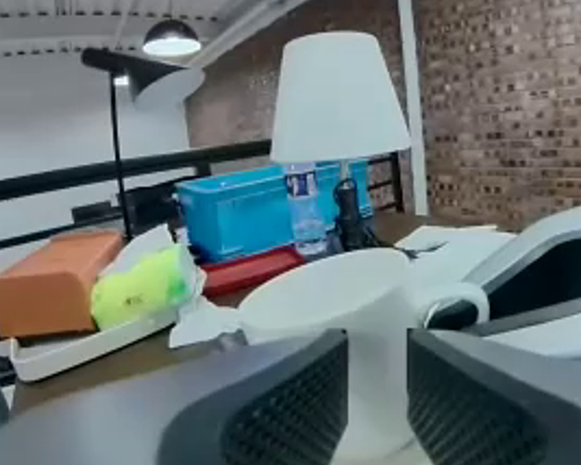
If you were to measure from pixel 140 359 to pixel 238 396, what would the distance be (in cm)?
37.5

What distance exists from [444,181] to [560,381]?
240.4cm

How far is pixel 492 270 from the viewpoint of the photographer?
0.443 feet

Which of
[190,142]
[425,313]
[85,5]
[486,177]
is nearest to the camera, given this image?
[425,313]

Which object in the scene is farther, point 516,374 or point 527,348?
point 527,348

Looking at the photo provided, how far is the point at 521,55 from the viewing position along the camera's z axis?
4.722ft

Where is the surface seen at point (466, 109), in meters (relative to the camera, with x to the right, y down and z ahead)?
(1.159, -0.807, 1.862)

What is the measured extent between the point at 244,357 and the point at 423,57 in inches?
97.75

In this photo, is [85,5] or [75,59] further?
[75,59]

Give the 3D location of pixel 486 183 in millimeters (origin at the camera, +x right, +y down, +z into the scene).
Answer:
(1296, -297, 1913)

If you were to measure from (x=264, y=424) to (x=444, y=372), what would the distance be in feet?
0.166

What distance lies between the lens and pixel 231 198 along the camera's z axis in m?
0.634

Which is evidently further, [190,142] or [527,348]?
[190,142]

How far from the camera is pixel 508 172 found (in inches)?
69.35

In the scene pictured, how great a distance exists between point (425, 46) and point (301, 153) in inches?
85.13

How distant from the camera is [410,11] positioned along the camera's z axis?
184.2 centimetres

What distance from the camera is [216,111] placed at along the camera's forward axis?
197.03 inches

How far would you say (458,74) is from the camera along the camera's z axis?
182.8 cm

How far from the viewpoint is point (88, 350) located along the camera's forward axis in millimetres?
393

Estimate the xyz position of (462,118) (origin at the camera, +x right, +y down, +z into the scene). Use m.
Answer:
(1.145, -0.758, 1.907)

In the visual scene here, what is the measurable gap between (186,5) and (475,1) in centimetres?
385.8

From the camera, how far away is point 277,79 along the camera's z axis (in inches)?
138.38

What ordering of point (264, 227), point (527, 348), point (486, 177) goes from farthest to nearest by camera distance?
point (486, 177) → point (264, 227) → point (527, 348)
